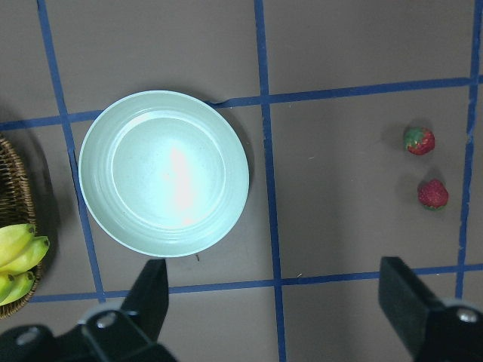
left/right distance from the fingertips to the basket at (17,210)
Give it in cm. Reply in plain English.
I'd say 30 cm to the left.
To aim at the strawberry at (418,137), where should the TCP go, across and up or down? Give it in cm. Reply in plain English.
Translate 18 cm to the right and 4 cm up.
Which way is the plate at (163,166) from the gripper, left or right? Reply in plain English.
Going by the photo, left.
